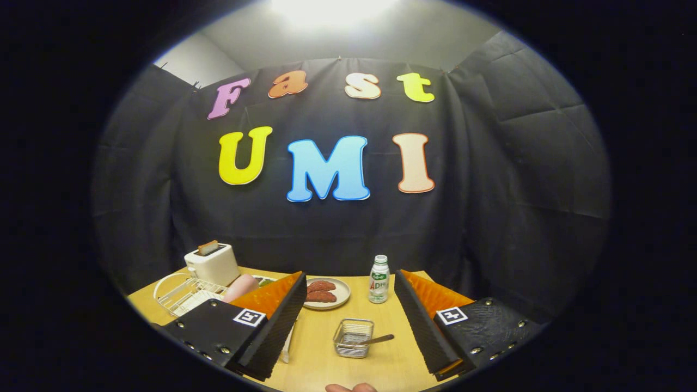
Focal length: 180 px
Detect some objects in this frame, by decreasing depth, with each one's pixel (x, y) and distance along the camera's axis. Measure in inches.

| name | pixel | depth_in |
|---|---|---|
| blue letter M | [344, 162] | 27.8 |
| yellow letter U | [228, 172] | 26.9 |
| brown sausage | [318, 285] | 22.5 |
| white plate | [342, 292] | 21.8 |
| brown sausage | [318, 296] | 19.7 |
| white bottle | [380, 272] | 18.5 |

